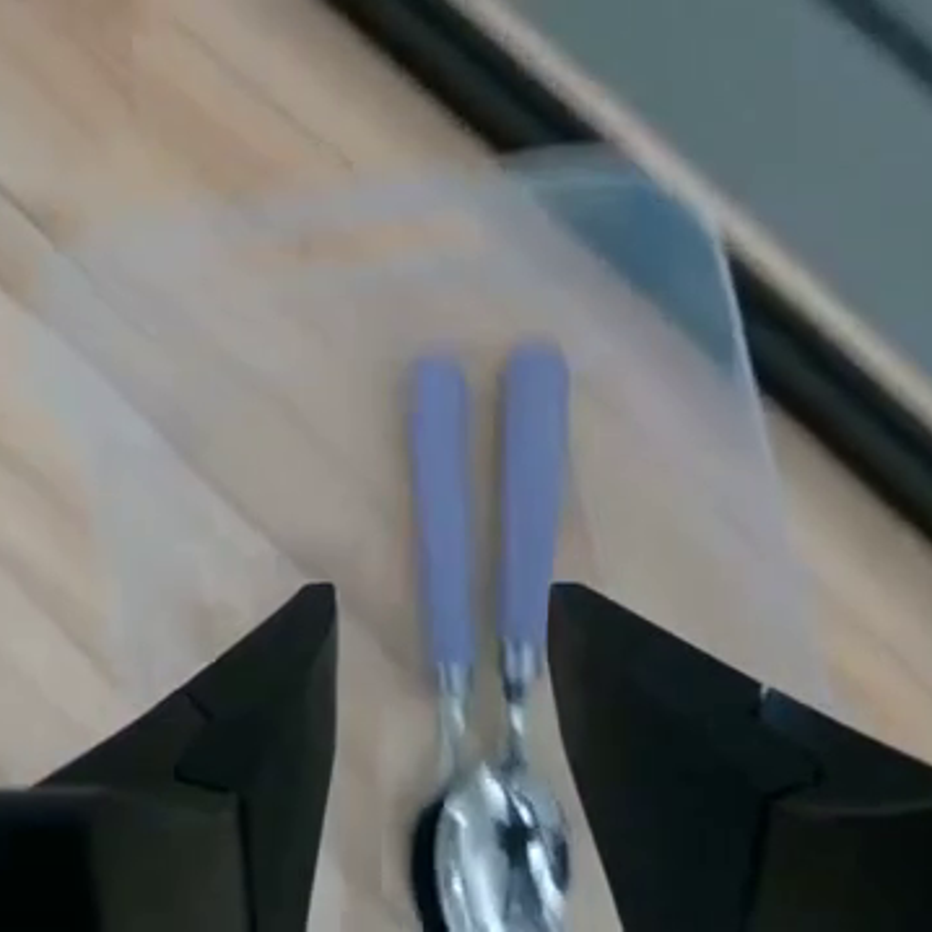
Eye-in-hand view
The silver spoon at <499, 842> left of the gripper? no
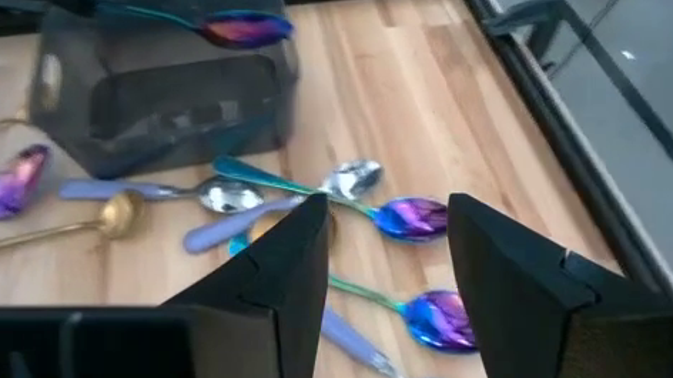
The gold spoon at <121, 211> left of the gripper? yes
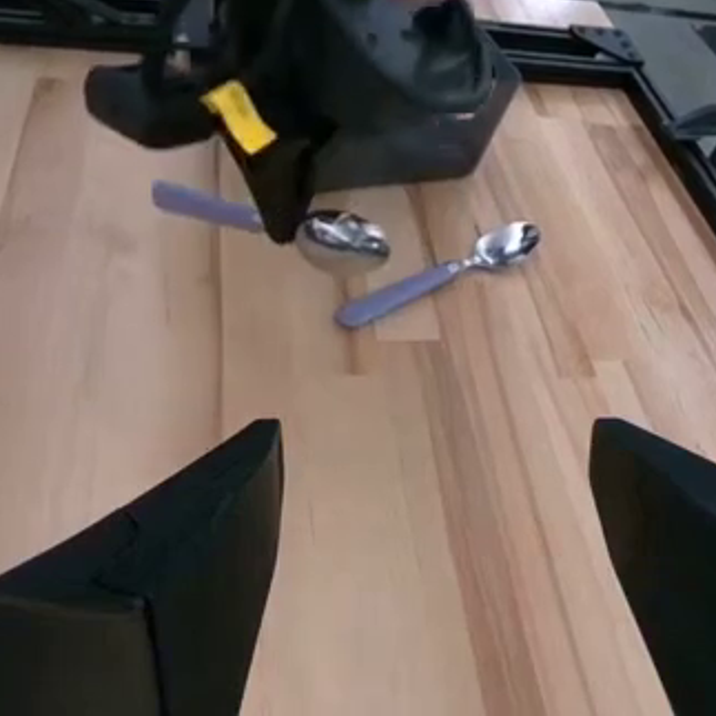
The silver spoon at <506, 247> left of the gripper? no
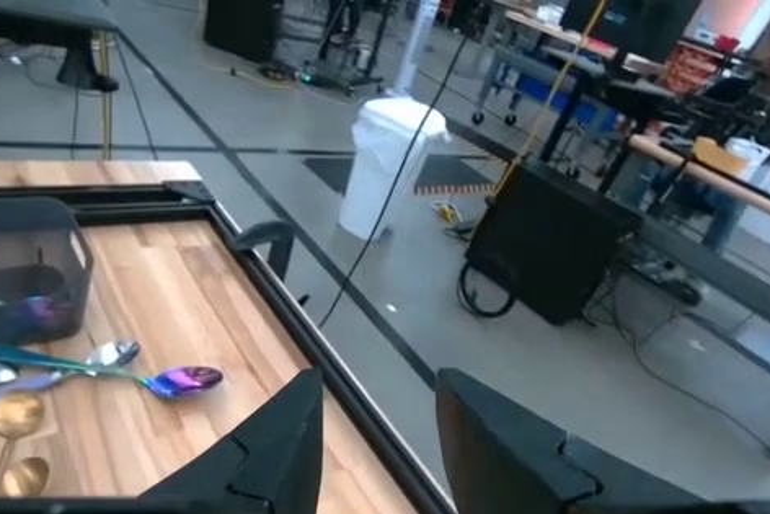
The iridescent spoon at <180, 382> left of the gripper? yes
